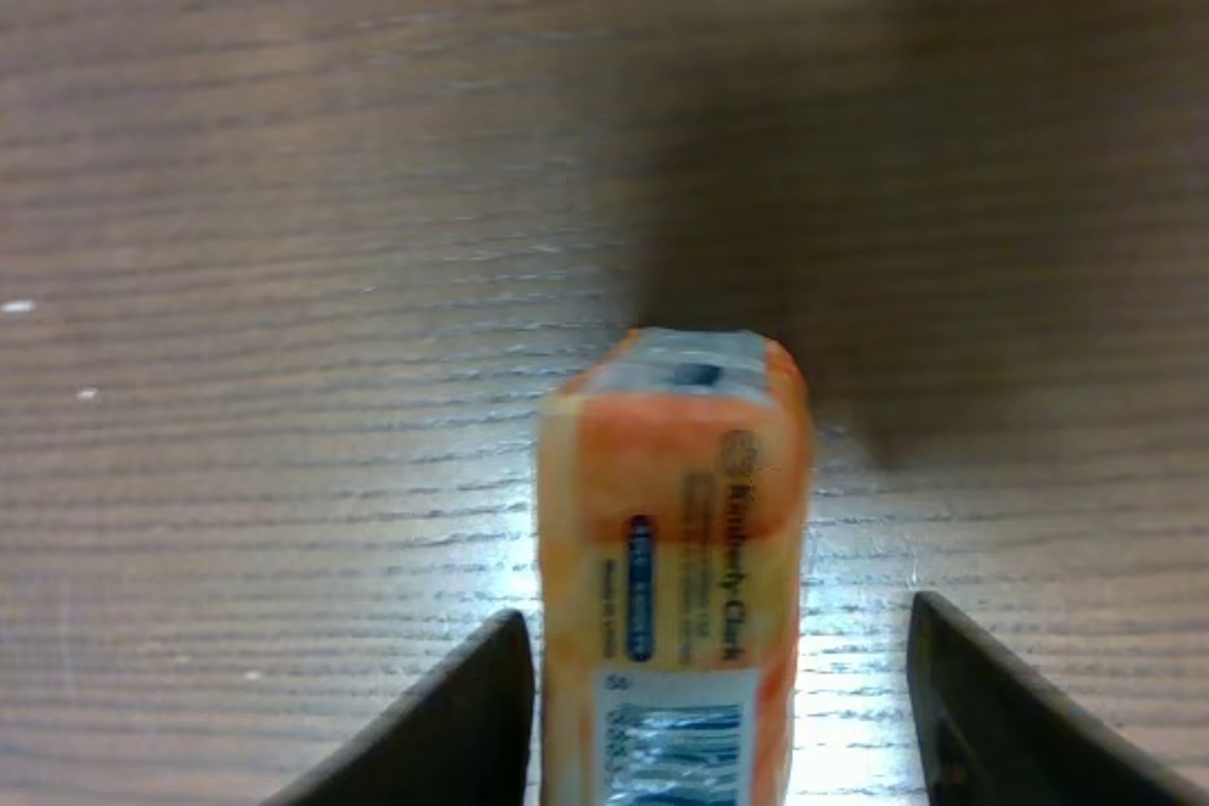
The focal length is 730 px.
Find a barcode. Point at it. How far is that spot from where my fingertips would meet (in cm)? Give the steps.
Where the fingertips would meet: at (701, 666), depth ≈ 9.5 cm
Barcode: at (672, 760), depth ≈ 7.1 cm
Ahead = object depth − fingertip depth = 7.1 − 9.5 = -2.4 cm
Right of the fingertips ≈ -0.3 cm
Down from the fingertips ≈ 0.1 cm
Total distance = √(ahead² + right² + down²) = √((-2.4)² + (-0.3)² + 0.1²) = 2.4 cm
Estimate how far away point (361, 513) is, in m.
0.13
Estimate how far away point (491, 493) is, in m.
0.12
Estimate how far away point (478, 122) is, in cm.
11.1
